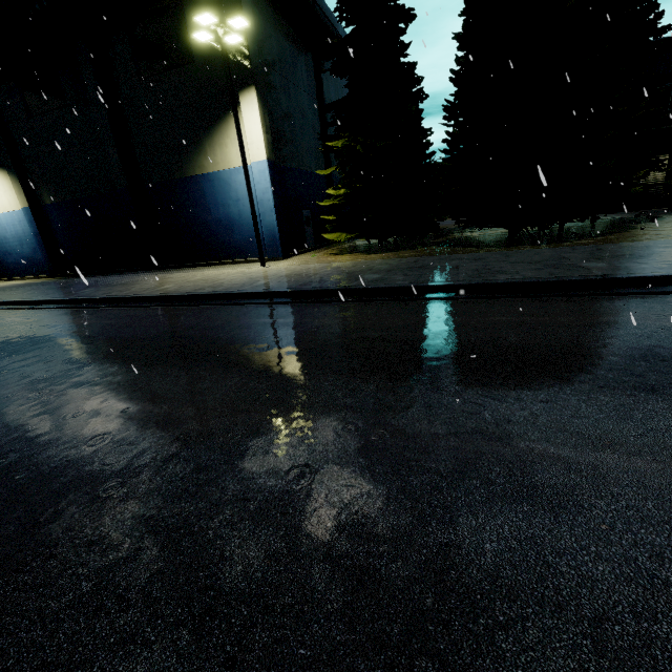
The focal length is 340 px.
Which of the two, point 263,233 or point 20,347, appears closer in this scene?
point 20,347

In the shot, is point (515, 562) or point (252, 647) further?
point (515, 562)

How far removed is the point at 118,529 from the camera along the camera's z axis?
2.62 meters

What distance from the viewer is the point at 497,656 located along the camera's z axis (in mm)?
1635

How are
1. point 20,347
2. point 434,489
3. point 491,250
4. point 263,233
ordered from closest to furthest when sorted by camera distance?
point 434,489
point 20,347
point 491,250
point 263,233

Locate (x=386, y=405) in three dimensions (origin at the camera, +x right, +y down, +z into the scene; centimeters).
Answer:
(58, 80, 385)

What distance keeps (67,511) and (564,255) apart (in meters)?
12.1

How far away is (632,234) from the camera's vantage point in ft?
44.1

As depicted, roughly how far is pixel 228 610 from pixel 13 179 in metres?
34.1

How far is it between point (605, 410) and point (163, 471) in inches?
172

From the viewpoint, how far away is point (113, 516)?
9.04ft

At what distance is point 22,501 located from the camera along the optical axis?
304 centimetres

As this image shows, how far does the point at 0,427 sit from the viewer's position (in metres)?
4.39

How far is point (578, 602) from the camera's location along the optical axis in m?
1.81

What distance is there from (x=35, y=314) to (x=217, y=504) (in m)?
13.8

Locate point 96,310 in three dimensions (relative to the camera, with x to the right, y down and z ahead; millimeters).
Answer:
(-8273, -887, 11586)

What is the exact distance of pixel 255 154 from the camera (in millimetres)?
17688

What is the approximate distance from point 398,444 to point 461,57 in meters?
27.5

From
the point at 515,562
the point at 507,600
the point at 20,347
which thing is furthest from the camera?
the point at 20,347

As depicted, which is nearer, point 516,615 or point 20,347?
point 516,615

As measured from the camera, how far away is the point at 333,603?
194 cm

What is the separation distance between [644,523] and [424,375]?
98.7 inches

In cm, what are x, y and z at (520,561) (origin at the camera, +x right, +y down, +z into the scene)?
(112, 137, 205)
